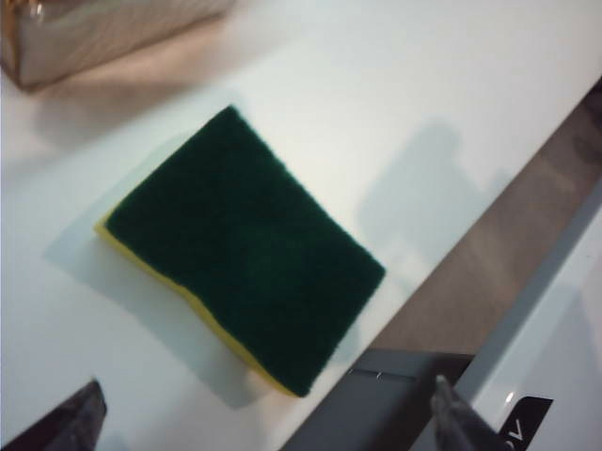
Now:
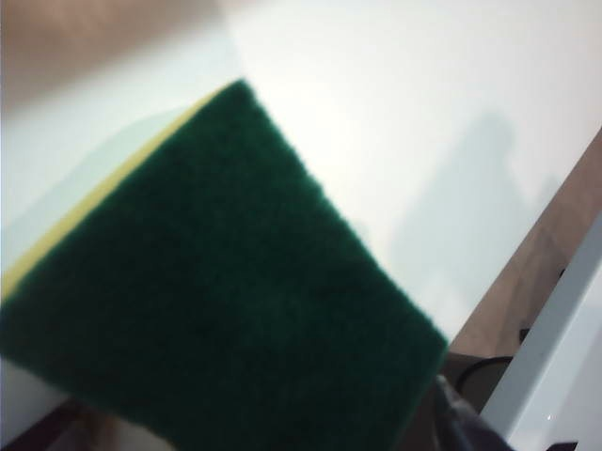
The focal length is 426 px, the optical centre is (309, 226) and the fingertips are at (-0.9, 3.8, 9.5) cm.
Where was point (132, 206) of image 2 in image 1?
[174, 169]
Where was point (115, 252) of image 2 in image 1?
[170, 191]
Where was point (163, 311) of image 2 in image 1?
[194, 225]
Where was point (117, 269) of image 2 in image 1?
[171, 200]
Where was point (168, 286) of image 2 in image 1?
[197, 211]
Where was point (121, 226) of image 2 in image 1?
[173, 178]
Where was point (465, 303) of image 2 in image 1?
[424, 261]
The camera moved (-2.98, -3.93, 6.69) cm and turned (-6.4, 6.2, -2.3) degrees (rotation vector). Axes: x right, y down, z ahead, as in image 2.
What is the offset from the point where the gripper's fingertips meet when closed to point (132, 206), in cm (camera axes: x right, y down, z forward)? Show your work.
Same point in image 1: (174, 169)
Lens distortion: small
Without the rotation = (174, 169) rotated by (6.4, -6.2, 2.3) degrees = (121, 109)
Disparity in y = 109 - 206 = -97 px
Pixels from centre = 109 - 226 = -117 px
Depth = (focal length × move down - pixels from centre × move ahead) / disparity = (426 × (-3.93) - (-117) × 6.69) / (-97) = (-1674.18 - (-782.73)) / (-97) = -891.45 / (-97) = 9.2 cm
Right of the camera = (x - centre x) × depth / focal length = (132 - 309) × 9.2 / 426 = -3.8 cm
Down from the camera = (y - centre y) × depth / focal length = (206 - 226) × 9.2 / 426 = -0.4 cm
Offset = (right, down, depth) - fingertips = (-3.8, -0.4, 9.2) - (-0.9, 3.8, 9.5) = (-2.9, -4.2, -0.3) cm
If I closed now, would that point be between the fingertips? no
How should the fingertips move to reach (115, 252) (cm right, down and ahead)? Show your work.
Same point in image 1: (170, 191)
Lens distortion: small
Without the rotation = (170, 191) rotated by (6.4, -6.2, 2.3) degrees = (117, 133)
Disparity in y = 133 - 252 = -119 px
Pixels from centre = 133 - 226 = -93 px
Depth = (focal length × move down - pixels from centre × move ahead) / disparity = (426 × (-3.93) - (-93) × 6.69) / (-119) = (-1674.18 - (-622.17)) / (-119) = -1052.01 / (-119) = 8.8 cm
Right of the camera = (x - centre x) × depth / focal length = (115 - 309) × 8.8 / 426 = -4.0 cm
Down from the camera = (y - centre y) × depth / focal length = (252 - 226) × 8.8 / 426 = 0.5 cm
Offset = (right, down, depth) - fingertips = (-4.0, 0.5, 8.8) - (-0.9, 3.8, 9.5) = (-3.1, -3.3, -0.7) cm
If I closed now, would that point be between the fingertips? no
